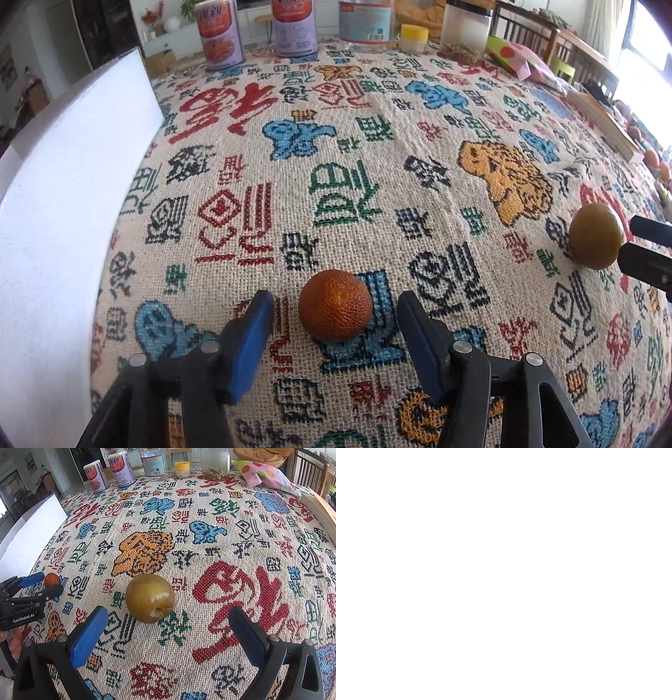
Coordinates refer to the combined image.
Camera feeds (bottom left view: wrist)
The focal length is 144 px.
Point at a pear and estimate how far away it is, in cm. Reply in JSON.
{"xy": [150, 598], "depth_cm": 11.9}
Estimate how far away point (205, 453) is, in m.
0.29
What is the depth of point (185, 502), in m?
0.28
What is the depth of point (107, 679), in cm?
11.0
